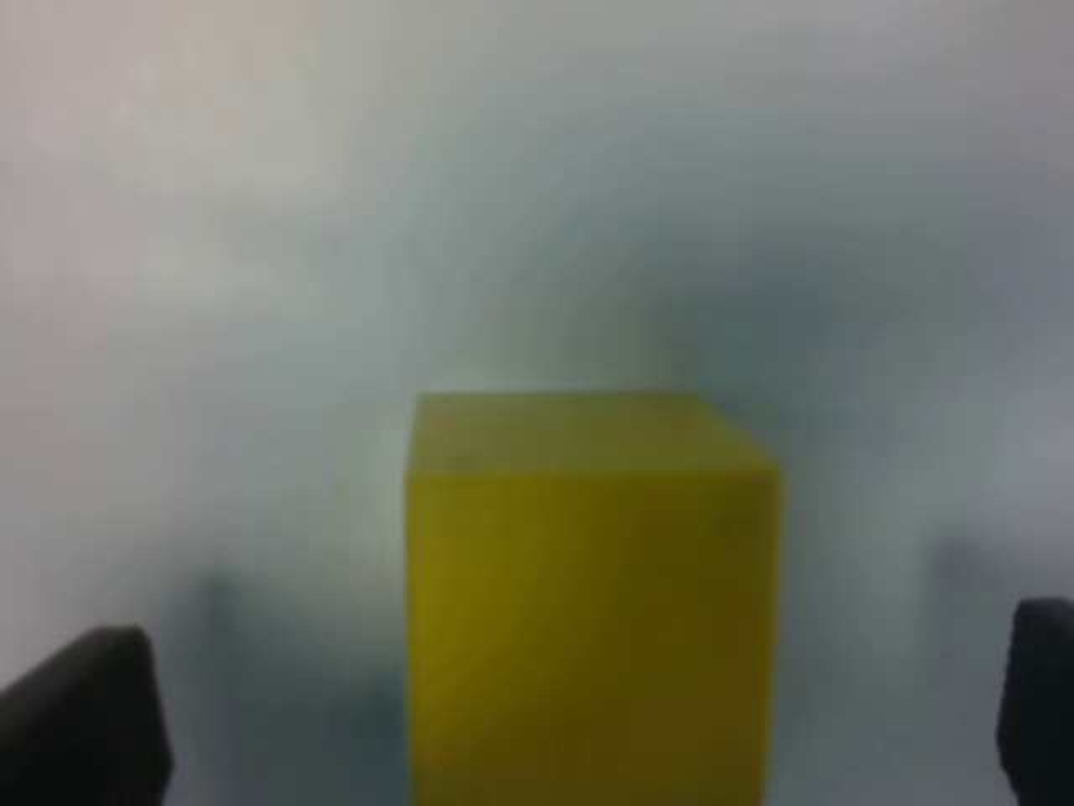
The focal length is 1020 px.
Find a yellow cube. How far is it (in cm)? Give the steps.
Pixel: (594, 533)
Edge pixels: (408, 599), (774, 599)
Size in pixels = 774 - 408 = 366 px
Actual size ≈ 4.2 cm
Distance from the camera = focal length * actual size / size in pixels = 1020 * 4.2 / 366 = 11.7 cm
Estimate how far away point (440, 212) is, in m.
0.146
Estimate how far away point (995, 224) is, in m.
0.159
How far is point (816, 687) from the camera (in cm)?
17.3
